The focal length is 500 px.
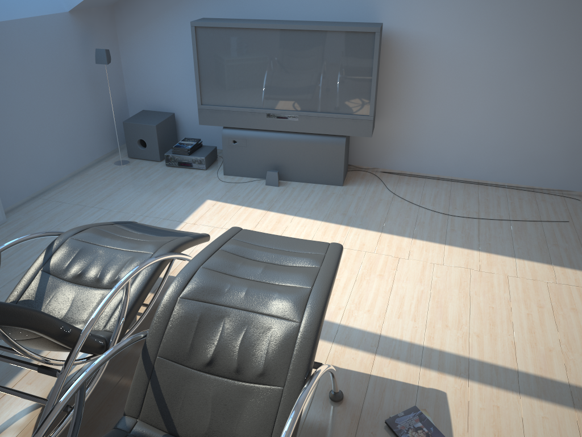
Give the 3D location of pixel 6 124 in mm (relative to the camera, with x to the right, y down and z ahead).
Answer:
(-2382, -788, 4221)

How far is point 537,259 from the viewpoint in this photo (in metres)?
3.71

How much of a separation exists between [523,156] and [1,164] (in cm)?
461

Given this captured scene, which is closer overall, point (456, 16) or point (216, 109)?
point (456, 16)

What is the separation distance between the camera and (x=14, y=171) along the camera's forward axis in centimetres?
437

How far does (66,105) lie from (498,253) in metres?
4.09

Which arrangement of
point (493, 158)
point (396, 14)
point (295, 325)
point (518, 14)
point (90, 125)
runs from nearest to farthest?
point (295, 325), point (518, 14), point (396, 14), point (493, 158), point (90, 125)

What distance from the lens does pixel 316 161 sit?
4811 millimetres

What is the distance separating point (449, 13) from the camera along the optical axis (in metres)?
4.35

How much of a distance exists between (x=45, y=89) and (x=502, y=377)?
171 inches

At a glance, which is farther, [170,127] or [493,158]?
[170,127]

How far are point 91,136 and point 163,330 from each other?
12.3 feet

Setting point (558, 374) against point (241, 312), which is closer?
point (241, 312)

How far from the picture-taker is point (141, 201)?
4.56 metres

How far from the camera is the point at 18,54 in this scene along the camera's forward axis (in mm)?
4236

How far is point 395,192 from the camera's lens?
475 cm

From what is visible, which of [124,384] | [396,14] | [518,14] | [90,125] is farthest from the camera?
[90,125]

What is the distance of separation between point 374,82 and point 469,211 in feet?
4.58

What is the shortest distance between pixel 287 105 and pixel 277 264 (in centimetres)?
259

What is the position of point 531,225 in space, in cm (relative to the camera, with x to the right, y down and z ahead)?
(199, 6, 417)

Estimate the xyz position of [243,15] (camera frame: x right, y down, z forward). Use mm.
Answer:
(-461, -1974, 4898)

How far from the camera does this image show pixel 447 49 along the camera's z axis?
447cm

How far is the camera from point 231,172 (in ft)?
16.6
